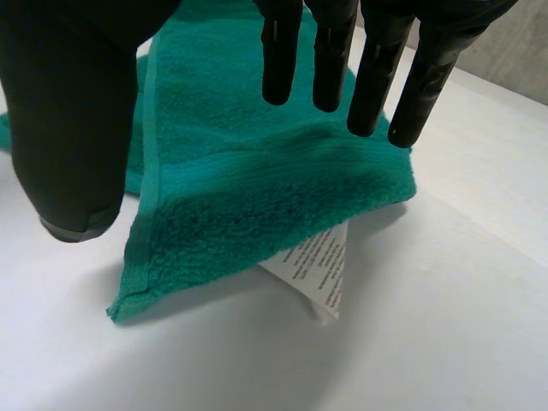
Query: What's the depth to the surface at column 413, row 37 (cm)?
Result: 71.6 centimetres
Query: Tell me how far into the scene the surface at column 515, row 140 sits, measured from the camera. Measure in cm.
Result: 37.1 centimetres
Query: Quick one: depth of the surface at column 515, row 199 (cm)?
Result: 25.8 centimetres
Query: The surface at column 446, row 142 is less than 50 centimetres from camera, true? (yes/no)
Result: Yes
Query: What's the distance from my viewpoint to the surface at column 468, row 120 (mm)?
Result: 391 millimetres
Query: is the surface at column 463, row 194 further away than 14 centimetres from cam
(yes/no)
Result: Yes
